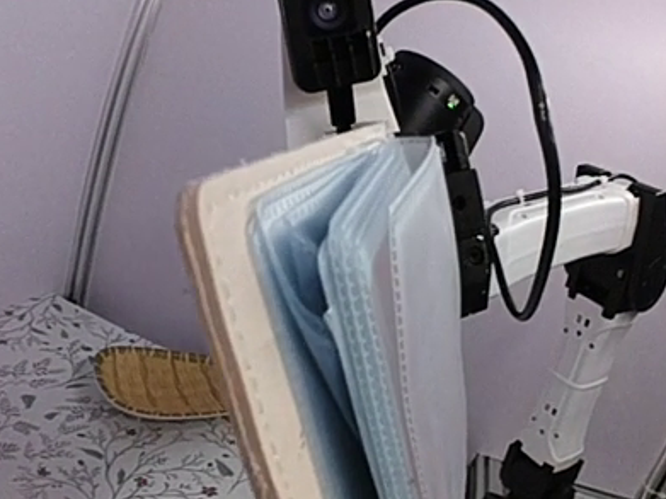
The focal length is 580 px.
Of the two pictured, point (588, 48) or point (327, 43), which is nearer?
point (327, 43)

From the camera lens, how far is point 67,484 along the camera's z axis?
518 millimetres

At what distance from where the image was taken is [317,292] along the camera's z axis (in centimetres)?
7.0

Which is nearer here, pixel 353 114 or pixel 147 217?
pixel 353 114

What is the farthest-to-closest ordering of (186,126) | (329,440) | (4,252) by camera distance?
(186,126) → (4,252) → (329,440)

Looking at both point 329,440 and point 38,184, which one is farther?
point 38,184

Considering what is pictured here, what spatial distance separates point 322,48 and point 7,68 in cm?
63.2

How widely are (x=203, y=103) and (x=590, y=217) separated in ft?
2.111

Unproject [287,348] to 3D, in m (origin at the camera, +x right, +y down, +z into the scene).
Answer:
(-0.005, 0.011, 0.066)

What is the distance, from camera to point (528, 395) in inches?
32.47

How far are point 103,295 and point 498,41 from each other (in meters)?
0.772

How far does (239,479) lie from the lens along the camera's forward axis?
2.065 ft

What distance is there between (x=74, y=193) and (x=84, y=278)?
160 millimetres

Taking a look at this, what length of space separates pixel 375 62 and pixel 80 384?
0.640 m

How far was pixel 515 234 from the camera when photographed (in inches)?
15.05

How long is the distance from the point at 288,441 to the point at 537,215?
1.214ft

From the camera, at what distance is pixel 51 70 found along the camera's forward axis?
743mm

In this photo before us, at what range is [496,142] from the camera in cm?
77.9

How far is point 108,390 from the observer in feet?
2.176

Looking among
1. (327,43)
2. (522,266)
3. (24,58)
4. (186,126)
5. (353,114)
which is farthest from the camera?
(186,126)

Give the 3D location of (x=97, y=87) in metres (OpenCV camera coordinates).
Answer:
(-0.381, -0.258, 0.860)

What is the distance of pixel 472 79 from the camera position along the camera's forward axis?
0.775m

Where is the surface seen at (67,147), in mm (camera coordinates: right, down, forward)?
(-421, -160, 845)
